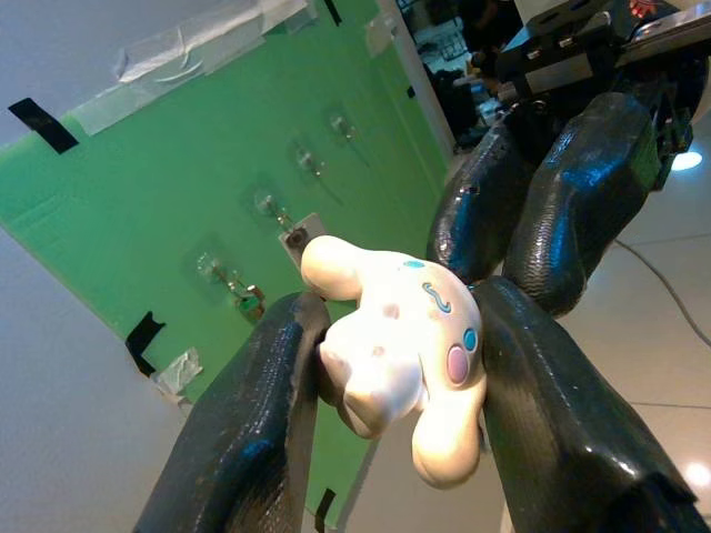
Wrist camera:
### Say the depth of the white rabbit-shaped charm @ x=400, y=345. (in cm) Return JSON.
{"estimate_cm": 8.5}

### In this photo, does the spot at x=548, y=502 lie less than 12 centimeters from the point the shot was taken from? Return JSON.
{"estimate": true}

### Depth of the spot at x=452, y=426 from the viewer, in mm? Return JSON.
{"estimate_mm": 81}

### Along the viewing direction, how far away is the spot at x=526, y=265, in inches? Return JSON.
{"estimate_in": 4.0}

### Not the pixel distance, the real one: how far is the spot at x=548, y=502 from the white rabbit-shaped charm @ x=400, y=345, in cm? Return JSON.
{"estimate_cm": 3.4}

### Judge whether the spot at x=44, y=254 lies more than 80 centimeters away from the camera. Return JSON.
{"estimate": false}

